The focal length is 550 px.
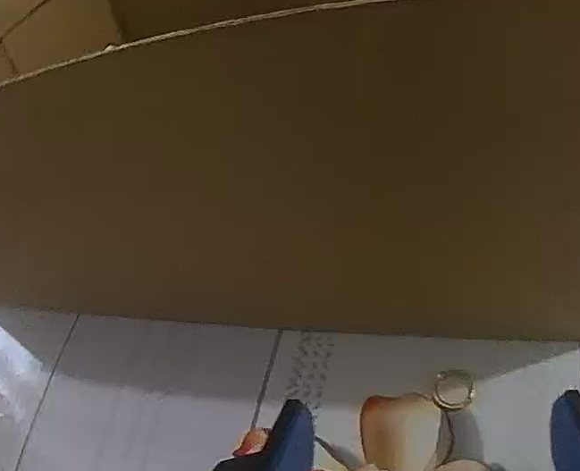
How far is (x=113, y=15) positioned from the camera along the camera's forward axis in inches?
14.03

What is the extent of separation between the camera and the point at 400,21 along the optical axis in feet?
0.279

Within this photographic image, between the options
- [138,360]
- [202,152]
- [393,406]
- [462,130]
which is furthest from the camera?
[138,360]

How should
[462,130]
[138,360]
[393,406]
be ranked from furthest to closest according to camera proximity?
[138,360]
[393,406]
[462,130]

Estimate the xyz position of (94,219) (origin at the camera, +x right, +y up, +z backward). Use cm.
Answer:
(-6.0, 0.5, -15.9)

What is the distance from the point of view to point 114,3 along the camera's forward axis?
1.146ft

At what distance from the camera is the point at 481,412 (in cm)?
14.4

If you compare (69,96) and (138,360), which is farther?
(138,360)

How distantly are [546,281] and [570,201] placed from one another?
31 mm

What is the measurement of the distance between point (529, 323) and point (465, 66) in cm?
8.8

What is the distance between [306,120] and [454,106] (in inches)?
1.15

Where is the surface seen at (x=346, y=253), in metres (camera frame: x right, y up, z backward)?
(0.014, -0.005, -0.141)

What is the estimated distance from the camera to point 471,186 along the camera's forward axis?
110 mm

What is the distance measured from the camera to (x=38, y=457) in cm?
18.6

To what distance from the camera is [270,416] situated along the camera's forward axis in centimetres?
16.7

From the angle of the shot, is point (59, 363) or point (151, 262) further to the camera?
point (59, 363)

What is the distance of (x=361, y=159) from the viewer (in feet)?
0.370

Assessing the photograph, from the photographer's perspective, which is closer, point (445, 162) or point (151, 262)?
point (445, 162)

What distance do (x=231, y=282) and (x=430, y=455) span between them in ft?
0.255

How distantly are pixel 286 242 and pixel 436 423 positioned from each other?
66 millimetres

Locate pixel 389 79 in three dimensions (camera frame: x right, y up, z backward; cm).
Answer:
(1.7, 2.8, -9.5)

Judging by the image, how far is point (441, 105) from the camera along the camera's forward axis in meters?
0.096
